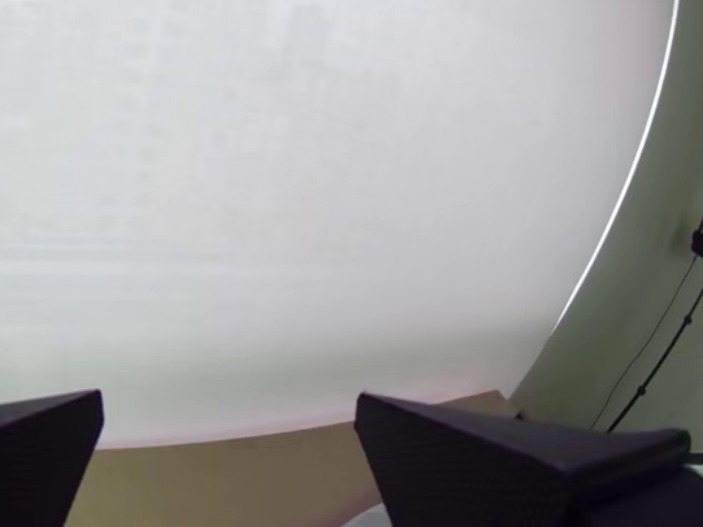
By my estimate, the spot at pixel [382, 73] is forty-five centimetres from the camera.
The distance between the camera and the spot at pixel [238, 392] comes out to fifty-eight centimetres.
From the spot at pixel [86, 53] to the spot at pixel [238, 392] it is forty-seven centimetres.
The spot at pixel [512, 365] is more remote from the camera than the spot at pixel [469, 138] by fifty centimetres.
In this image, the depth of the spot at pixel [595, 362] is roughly one hundred sixty-two centimetres.
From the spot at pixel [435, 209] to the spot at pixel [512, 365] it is sixty-four centimetres.
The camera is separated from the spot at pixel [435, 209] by sixty centimetres.
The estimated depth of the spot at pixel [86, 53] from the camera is twenty-eight centimetres.
